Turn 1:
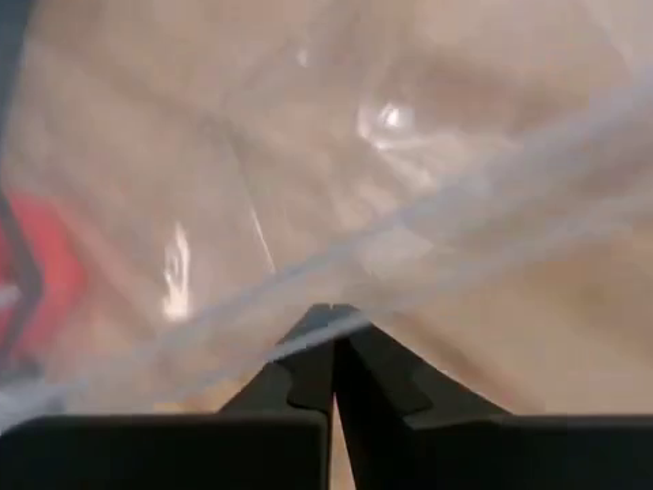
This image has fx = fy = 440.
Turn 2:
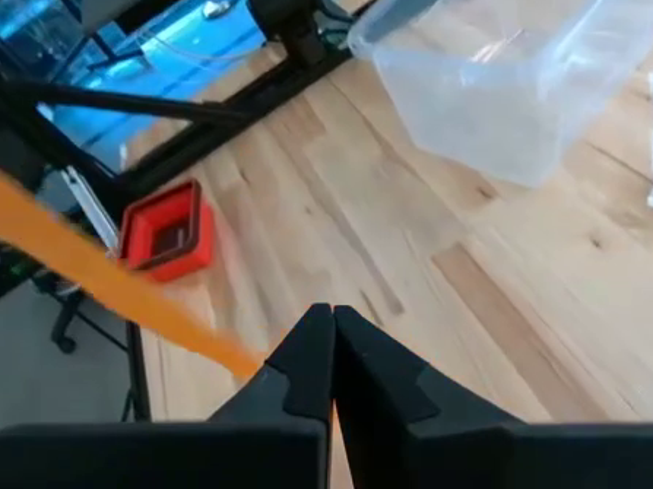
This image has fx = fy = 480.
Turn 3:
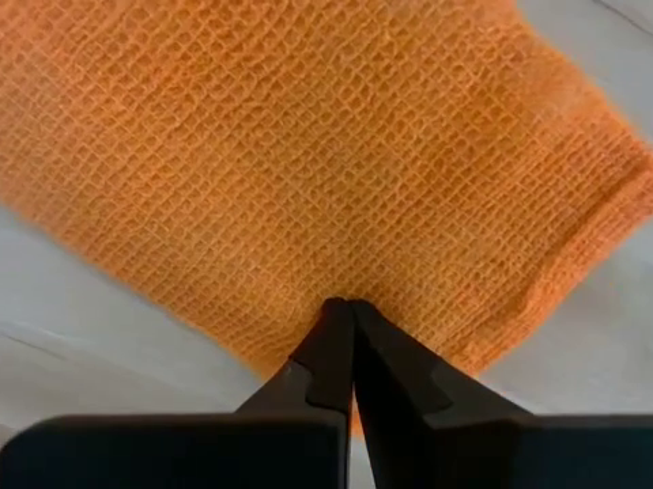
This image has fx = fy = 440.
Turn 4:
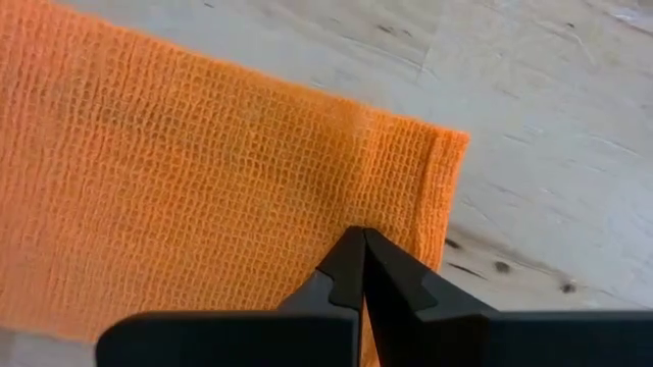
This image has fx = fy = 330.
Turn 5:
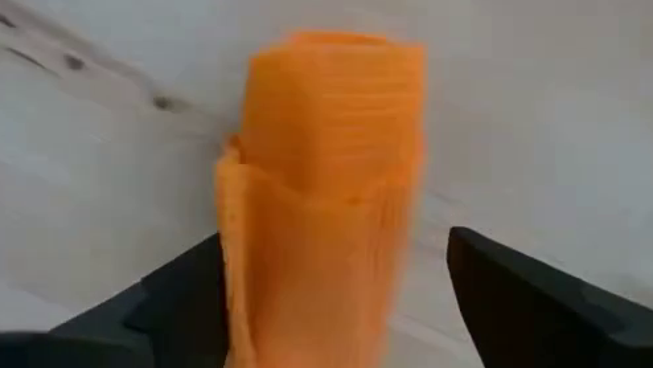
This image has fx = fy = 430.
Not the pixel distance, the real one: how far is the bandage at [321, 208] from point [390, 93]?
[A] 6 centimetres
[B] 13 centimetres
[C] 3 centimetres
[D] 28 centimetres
[C]
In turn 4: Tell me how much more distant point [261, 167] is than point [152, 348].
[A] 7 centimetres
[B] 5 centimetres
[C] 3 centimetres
[A]
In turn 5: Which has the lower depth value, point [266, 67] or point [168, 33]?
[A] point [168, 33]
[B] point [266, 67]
[B]
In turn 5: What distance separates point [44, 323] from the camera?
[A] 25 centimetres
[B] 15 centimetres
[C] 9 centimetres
[B]
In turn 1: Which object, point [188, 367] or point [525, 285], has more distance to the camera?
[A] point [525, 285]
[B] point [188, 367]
[B]
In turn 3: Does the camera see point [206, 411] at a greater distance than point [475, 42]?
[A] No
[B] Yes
[B]
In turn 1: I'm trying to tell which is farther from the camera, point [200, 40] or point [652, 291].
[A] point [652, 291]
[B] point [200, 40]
[B]
